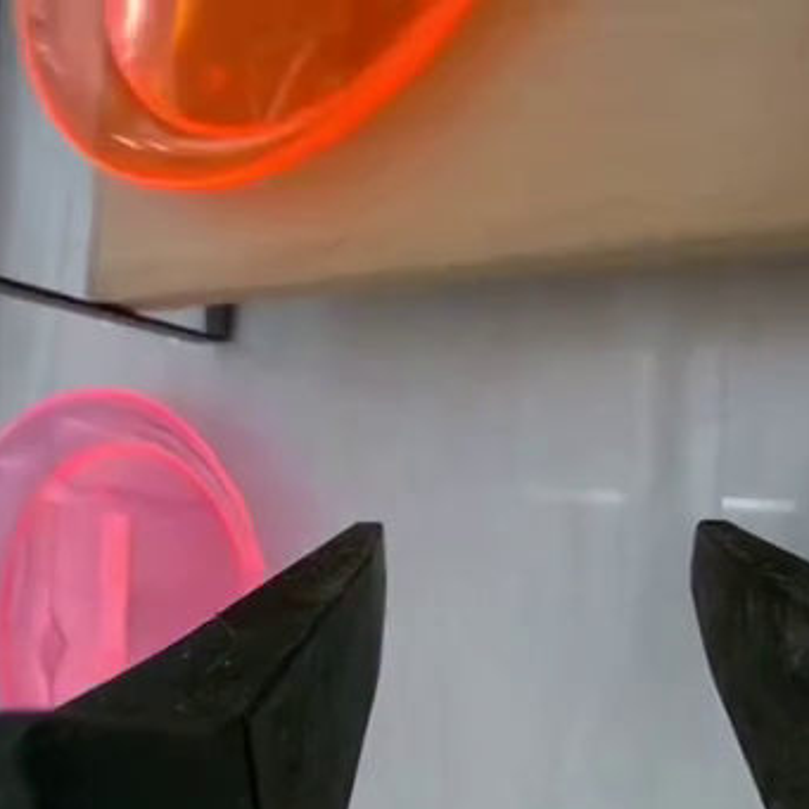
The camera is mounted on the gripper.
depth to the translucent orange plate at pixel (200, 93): 19 centimetres.
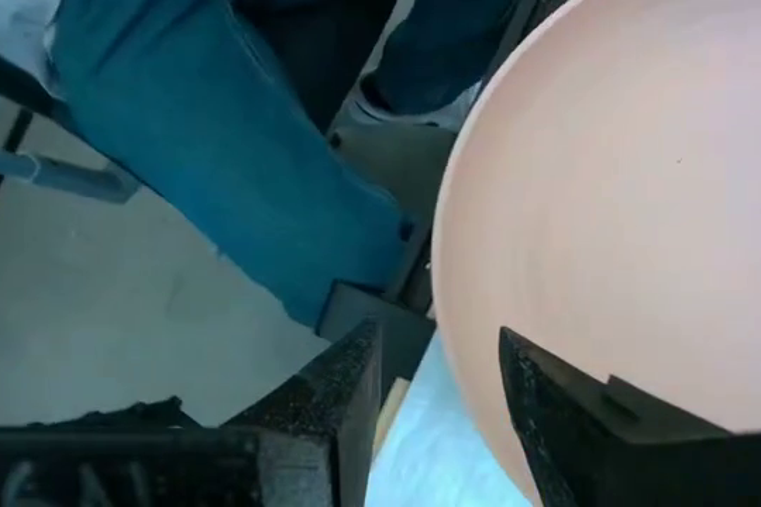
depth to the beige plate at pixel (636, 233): 15 centimetres.
